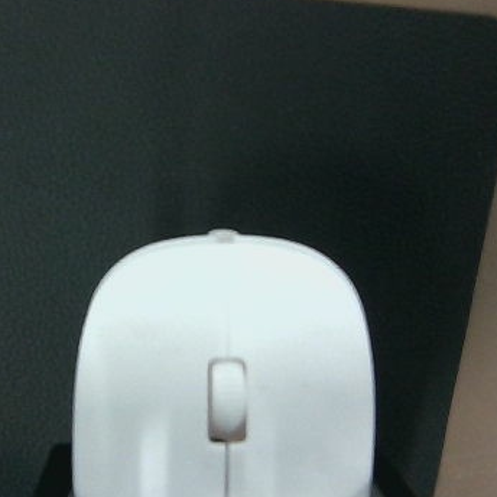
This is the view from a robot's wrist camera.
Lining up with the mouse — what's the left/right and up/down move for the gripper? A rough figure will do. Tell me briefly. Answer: Jog 0 millimetres right and 32 millimetres up.
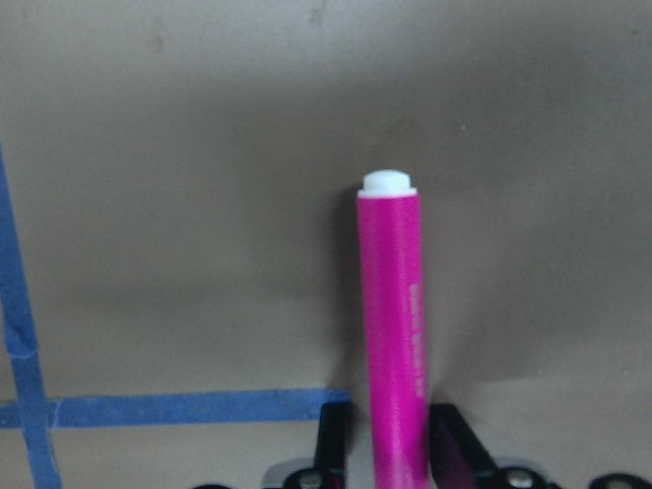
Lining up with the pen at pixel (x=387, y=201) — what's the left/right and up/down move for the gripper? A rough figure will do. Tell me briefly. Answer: Jog 3 millimetres left and 72 millimetres up.
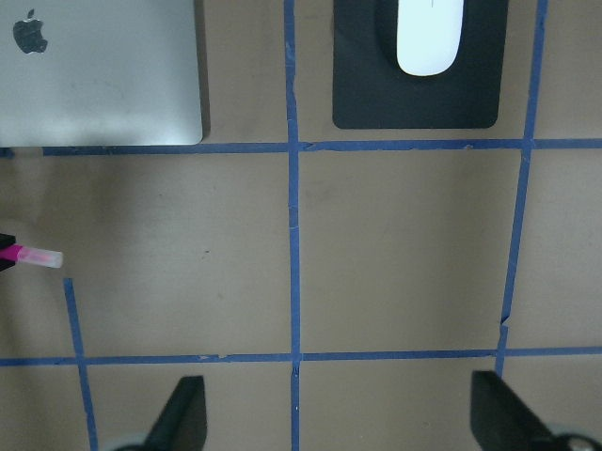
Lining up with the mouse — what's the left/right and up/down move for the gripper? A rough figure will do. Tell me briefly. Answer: Jog 100 millimetres right and 211 millimetres up.
